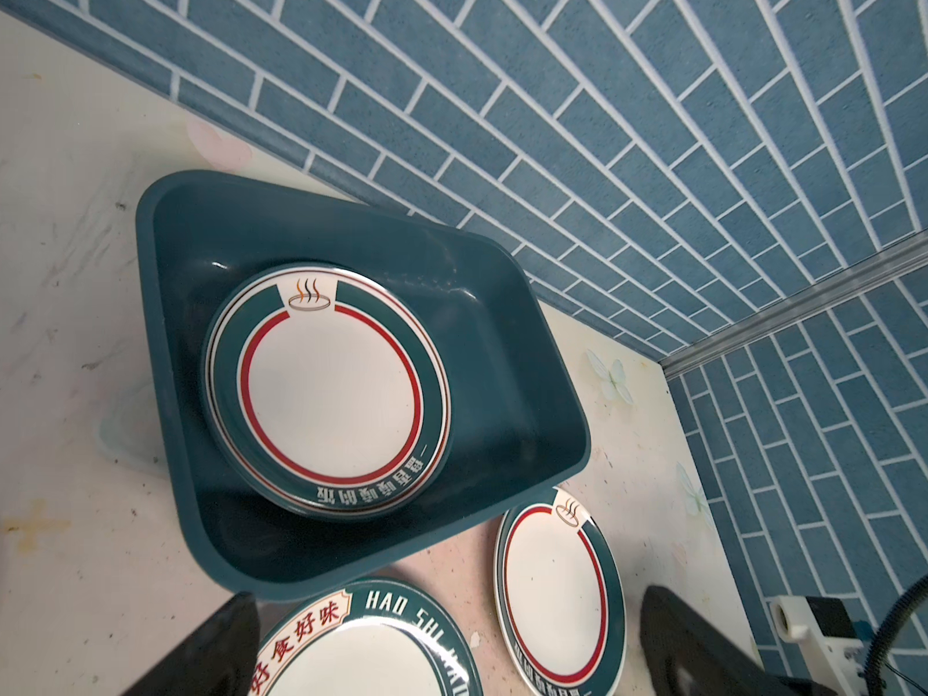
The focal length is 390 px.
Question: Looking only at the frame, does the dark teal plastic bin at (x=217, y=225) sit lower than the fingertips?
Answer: no

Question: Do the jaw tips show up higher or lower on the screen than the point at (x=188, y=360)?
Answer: lower

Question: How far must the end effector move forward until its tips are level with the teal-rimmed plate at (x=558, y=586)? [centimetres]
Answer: 20

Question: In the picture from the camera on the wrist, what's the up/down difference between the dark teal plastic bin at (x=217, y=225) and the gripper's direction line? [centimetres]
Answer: up by 6

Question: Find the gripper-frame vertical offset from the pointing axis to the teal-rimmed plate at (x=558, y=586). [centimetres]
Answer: down by 26

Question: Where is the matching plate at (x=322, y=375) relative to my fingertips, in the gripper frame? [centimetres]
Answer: left by 10, down by 5, forward by 22

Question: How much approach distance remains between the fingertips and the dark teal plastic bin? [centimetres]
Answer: 23

